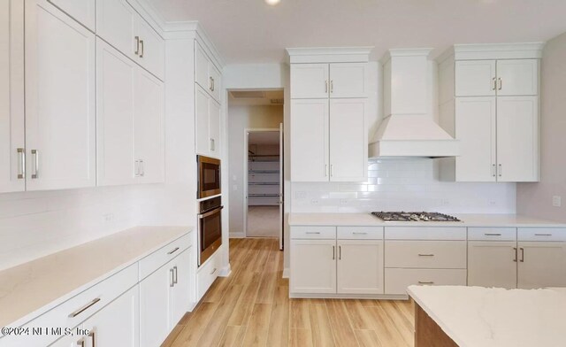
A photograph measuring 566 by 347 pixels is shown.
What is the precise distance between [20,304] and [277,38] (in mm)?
2756

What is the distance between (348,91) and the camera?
2.99 metres

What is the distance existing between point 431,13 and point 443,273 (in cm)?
251

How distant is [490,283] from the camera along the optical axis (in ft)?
8.79

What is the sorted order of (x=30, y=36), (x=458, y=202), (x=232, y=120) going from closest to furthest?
(x=30, y=36) → (x=458, y=202) → (x=232, y=120)

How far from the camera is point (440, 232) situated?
2.68 metres

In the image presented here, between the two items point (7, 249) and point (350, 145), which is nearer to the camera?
point (7, 249)

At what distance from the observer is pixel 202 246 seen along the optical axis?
2564 millimetres

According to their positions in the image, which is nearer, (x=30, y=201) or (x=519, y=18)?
(x=30, y=201)

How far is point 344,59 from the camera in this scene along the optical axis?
299 cm

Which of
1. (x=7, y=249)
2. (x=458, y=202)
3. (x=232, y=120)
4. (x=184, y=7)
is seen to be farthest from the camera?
(x=232, y=120)

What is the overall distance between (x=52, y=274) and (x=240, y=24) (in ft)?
7.77

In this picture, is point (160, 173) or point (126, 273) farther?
point (160, 173)

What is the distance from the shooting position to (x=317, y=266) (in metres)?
2.76

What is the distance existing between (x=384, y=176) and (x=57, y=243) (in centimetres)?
323

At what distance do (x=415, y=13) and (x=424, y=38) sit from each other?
1.77 feet

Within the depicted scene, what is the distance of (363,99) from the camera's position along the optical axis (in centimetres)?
298

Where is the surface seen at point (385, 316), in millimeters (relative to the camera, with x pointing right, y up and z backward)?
(980, -1370, -2477)

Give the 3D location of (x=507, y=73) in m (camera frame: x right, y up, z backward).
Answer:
(2.52, 1.12, -2.90)

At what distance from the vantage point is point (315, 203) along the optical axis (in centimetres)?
331

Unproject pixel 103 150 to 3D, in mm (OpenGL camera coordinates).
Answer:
(-1159, 145, -1663)

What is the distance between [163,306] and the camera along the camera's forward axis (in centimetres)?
194

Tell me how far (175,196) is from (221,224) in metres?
0.95
